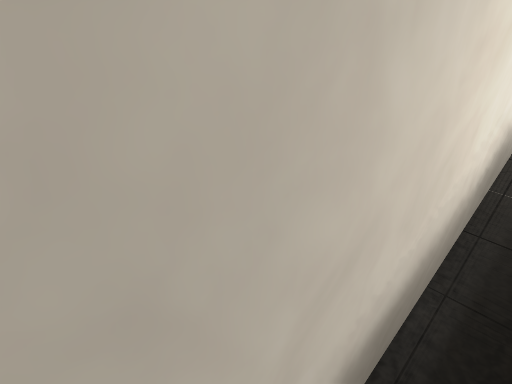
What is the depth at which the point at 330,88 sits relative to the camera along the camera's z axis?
1.220ft

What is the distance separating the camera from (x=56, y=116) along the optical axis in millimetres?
181

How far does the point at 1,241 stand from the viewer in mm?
184

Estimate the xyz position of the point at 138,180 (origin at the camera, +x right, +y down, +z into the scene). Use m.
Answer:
(-0.084, -0.008, 0.234)

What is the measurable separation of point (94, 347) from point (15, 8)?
23.6cm

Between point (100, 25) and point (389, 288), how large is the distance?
3.639 ft

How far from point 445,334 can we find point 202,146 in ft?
6.014

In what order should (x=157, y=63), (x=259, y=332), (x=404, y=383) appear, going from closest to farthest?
(x=157, y=63) < (x=259, y=332) < (x=404, y=383)

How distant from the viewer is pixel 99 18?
178mm

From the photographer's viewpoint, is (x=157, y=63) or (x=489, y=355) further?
(x=489, y=355)

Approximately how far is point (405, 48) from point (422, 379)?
1.530 m

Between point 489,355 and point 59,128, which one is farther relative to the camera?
point 489,355

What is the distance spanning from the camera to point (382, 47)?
1.398 feet

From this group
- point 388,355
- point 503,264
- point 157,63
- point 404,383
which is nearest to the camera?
point 157,63

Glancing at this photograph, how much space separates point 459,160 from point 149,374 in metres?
1.188

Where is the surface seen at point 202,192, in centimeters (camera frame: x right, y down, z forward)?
(-4.7, 0.0, 28.5)

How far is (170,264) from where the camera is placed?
0.289 meters

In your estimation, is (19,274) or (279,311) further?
(279,311)

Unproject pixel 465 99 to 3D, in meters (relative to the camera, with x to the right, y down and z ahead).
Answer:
(0.557, -0.246, 0.869)

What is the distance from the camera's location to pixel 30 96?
6.64 inches

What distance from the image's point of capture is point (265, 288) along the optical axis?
43.6 centimetres

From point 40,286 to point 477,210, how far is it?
275.0 cm

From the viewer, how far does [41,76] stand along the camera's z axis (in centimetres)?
16.9
